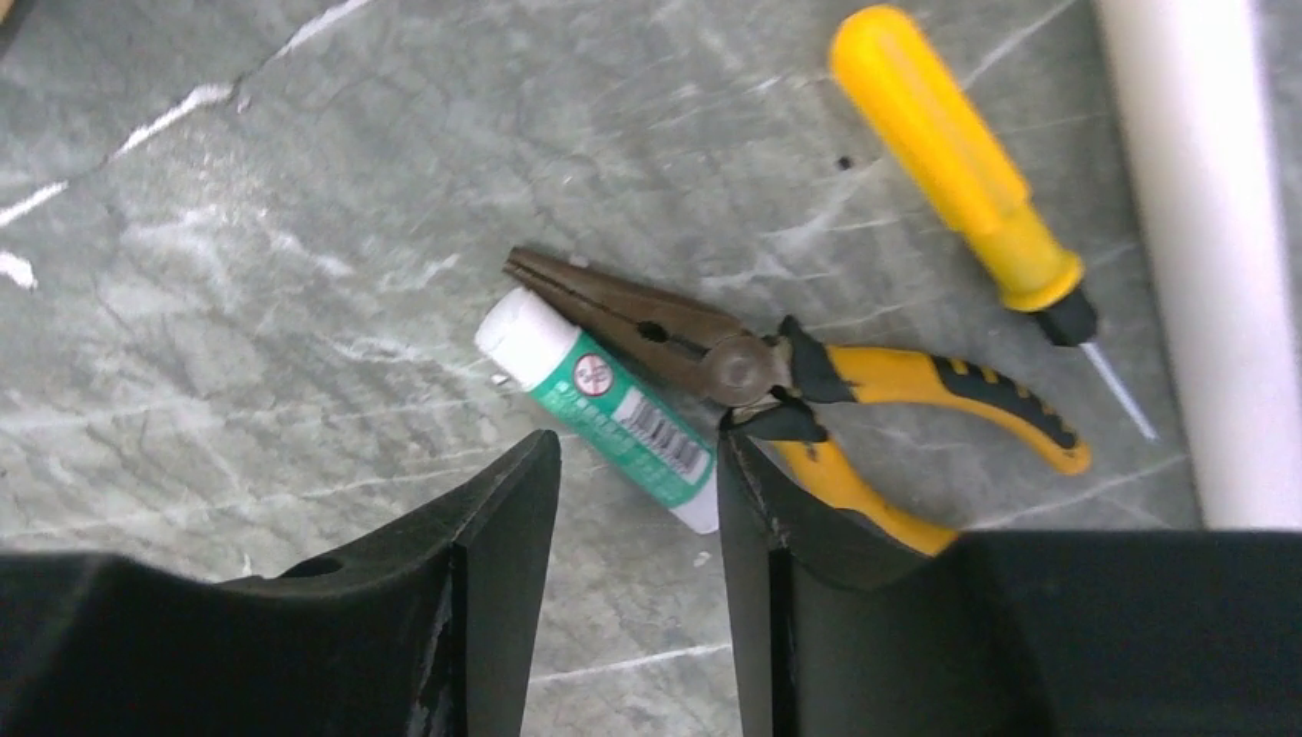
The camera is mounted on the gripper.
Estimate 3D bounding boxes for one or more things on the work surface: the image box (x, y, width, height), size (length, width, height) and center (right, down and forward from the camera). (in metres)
yellow screwdriver: [829, 5, 329, 436]; [0.126, 0.019, 0.018]; [0.085, -0.032, 0.160] m

